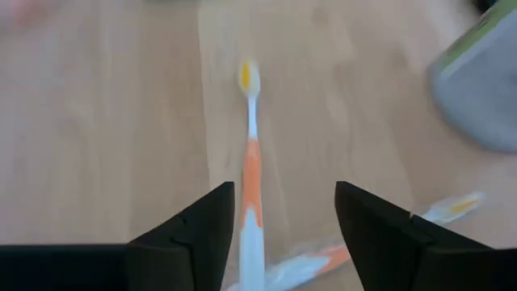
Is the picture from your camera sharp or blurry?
Blurry, with soft edges throughout
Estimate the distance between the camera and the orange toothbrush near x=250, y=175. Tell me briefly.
6.7 inches from the camera.
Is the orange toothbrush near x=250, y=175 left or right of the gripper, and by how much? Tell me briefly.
Close to 0.7 inches to the left.
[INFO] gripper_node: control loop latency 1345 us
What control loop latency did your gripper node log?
1345 us
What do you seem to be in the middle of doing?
Probably reaching to pick up a toothbrush
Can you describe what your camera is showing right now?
Two toothbrushes with white and orange handles lie on a light wooden surface, one pointing up the view and the other slanting off to the right. The dark fingers of a gripper reach in from the bottom edge. A rounded grey and green object is partly visible at the upper right.
